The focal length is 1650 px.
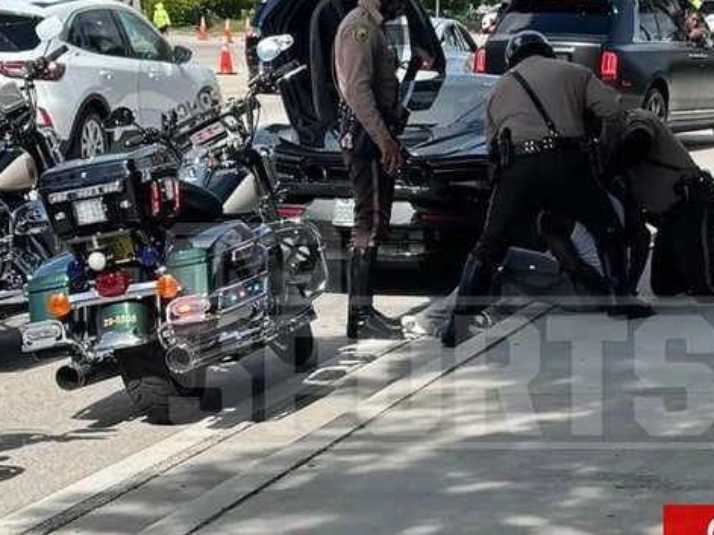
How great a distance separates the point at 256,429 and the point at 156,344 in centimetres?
58

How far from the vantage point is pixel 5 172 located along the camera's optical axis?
9399 millimetres

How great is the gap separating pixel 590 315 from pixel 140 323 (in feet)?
9.08

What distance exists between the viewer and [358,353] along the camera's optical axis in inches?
346

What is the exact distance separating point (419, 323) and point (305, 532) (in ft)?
11.9

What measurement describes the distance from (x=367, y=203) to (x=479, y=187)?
4.90ft

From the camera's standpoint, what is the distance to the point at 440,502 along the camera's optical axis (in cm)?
578

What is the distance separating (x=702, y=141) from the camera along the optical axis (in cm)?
2026

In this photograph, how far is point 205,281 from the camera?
7235 millimetres

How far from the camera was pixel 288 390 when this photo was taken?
26.5 feet

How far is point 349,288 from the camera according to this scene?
911cm

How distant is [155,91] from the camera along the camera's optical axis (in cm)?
1735

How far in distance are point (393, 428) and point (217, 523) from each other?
1320mm

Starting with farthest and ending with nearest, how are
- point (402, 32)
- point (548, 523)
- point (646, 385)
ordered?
point (402, 32) > point (646, 385) > point (548, 523)

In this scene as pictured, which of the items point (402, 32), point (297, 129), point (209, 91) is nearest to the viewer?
point (297, 129)

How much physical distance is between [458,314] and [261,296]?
136cm

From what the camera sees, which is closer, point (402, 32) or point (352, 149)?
point (352, 149)

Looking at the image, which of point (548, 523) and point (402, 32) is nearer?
point (548, 523)

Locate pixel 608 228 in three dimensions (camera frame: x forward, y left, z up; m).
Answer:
(8.50, -1.29, 0.20)

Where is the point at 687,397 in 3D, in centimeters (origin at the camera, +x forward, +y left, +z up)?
(696, -138, -55)

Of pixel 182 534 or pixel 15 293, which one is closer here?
pixel 182 534

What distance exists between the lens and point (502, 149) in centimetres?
826

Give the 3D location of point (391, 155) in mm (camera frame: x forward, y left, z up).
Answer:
(8460, -178, 574)
